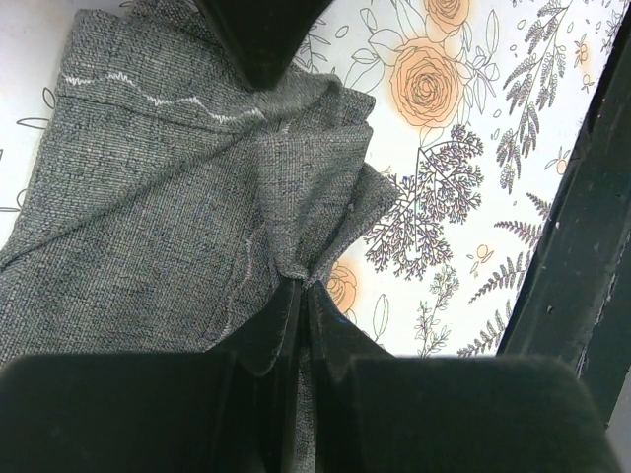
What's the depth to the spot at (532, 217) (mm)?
Around 217 millimeters.
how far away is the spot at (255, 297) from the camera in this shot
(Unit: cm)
I'd say 14.9 centimeters.
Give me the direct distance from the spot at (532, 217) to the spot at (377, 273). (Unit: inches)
The distance is about 4.1 inches.
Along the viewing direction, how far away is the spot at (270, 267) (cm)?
14.9 centimeters, roughly.
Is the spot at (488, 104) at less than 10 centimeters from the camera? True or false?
false
